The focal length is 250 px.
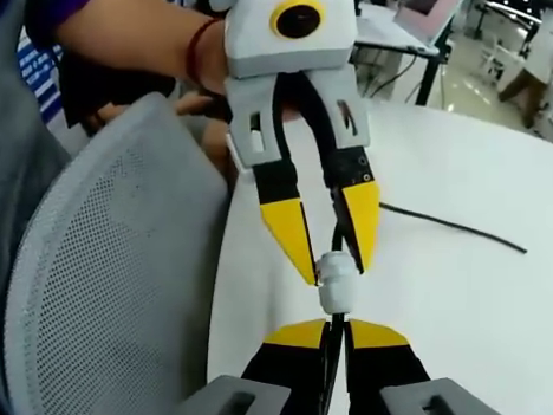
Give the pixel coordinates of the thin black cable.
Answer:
(337, 361)

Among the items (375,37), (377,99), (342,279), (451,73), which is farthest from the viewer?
(451,73)

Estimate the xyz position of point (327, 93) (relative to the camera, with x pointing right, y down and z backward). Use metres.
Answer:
(0.030, -0.071, -0.143)

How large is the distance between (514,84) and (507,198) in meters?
3.528

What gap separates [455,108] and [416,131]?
100.38 inches

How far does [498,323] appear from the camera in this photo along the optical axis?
18.6cm

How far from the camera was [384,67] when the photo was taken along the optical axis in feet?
6.096

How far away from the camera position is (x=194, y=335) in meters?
0.233

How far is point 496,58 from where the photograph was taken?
88.46 inches

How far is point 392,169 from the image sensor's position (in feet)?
1.145

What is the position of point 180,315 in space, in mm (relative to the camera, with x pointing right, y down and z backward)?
(-104, 109, -230)

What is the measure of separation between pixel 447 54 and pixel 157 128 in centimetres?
67.3

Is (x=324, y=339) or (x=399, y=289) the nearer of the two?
(x=324, y=339)

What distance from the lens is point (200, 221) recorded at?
28.5 centimetres

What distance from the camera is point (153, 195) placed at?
23.0 cm

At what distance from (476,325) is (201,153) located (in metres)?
0.389

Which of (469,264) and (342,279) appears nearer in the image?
(342,279)

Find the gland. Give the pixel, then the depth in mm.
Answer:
(338,276), 119 mm

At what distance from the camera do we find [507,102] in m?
2.256
